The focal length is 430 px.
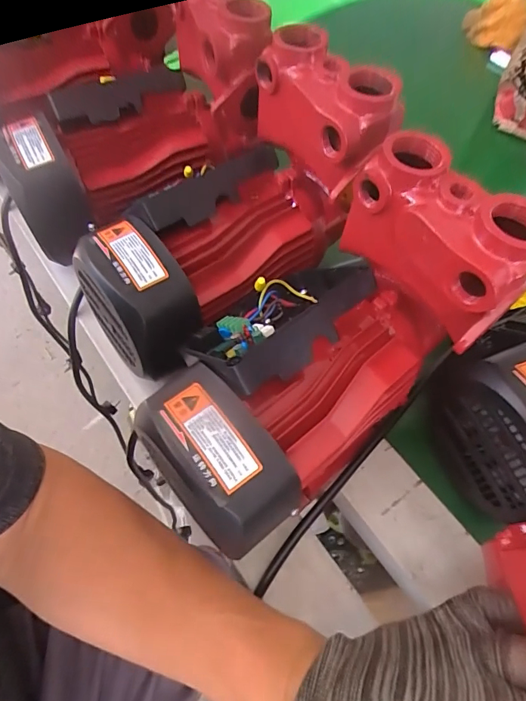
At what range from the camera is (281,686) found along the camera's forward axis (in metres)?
0.238

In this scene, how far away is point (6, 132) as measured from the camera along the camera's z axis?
372mm

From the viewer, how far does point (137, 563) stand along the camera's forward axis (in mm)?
286

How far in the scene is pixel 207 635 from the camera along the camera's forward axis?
0.259 metres

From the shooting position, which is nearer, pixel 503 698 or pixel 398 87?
pixel 503 698

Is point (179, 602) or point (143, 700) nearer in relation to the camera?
point (179, 602)

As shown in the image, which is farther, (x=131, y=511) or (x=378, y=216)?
(x=131, y=511)

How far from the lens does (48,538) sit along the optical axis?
11.94 inches

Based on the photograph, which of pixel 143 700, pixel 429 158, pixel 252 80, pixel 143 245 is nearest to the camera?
pixel 429 158

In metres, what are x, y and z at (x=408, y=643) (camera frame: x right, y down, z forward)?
(0.077, 0.154, 0.229)

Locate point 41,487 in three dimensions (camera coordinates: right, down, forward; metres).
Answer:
(-0.163, 0.101, 0.319)

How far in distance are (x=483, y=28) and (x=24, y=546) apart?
0.855 metres

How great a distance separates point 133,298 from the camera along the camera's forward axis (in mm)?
323

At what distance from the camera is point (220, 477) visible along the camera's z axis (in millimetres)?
239

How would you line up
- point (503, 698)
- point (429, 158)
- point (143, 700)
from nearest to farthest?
point (503, 698), point (429, 158), point (143, 700)

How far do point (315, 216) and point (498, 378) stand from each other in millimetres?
198

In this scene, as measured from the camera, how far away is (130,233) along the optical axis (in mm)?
315

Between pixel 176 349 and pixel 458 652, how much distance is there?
0.237 m

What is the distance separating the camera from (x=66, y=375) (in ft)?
4.032

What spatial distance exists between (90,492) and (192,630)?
0.126m

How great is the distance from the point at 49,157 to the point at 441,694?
0.437 m

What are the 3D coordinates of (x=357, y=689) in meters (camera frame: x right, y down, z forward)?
(0.048, 0.172, 0.220)

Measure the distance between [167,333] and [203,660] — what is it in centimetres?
20.6
